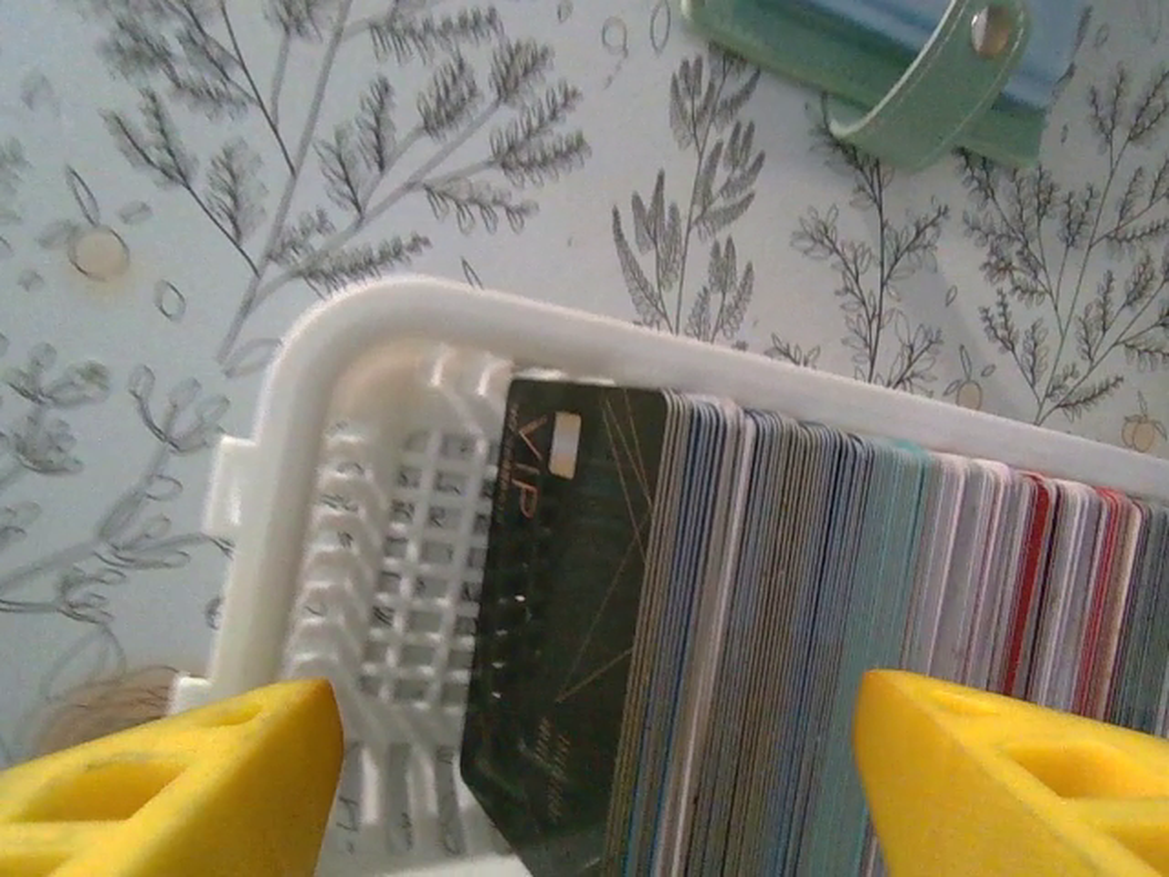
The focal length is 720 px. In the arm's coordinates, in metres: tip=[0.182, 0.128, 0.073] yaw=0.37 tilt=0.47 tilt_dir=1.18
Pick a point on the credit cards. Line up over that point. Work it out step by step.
Credit cards: at (857, 622)
Going straight down, the gripper lands at: (517, 605)
Gap right in the picture ≈ 0.047 m
Gap up in the picture ≈ 0.003 m
Picture right, in the arm's axes = (cos(yaw), sin(yaw)) = (cos(0.37), sin(0.37)) = (0.932, 0.362)
Picture up, in the arm's axes = (-sin(yaw), cos(yaw)) = (-0.362, 0.932)
Move = gap right * picture right + gap up * picture up = 0.047 * (0.932, 0.362) + 0.003 * (-0.362, 0.932) = (0.043, 0.020) m
New position = tip + move = (0.182, 0.128) + (0.043, 0.020) = (0.225, 0.148) m
Length of the move = sqrt(0.043^2 + 0.020^2) = 0.047 m
Already lined up (within 0.02 m)? 0.047 >= 0.02, so no
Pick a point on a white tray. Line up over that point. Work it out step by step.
White tray: at (347, 492)
Going straight down, the gripper lands at: (517, 605)
Gap right in the picture ≈ -0.029 m
Gap up in the picture ≈ 0.021 m
Picture right, in the arm's axes = (cos(yaw), sin(yaw)) = (cos(0.37), sin(0.37)) = (0.932, 0.362)
Picture up, in the arm's axes = (-sin(yaw), cos(yaw)) = (-0.362, 0.932)
Move = gap right * picture right + gap up * picture up = -0.029 * (0.932, 0.362) + 0.021 * (-0.362, 0.932) = (-0.035, 0.009) m
New position = tip + move = (0.182, 0.128) + (-0.035, 0.009) = (0.147, 0.137) m
Length of the move = sqrt((-0.035)^2 + 0.009^2) = 0.036 m
Already lined up (within 0.02 m)? 0.036 >= 0.02, so no
